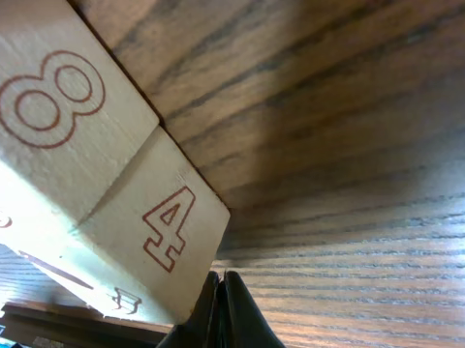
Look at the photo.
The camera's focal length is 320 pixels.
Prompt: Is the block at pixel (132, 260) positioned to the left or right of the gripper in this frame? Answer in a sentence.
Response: The lateral correction needed for the block at pixel (132, 260) is to the left.

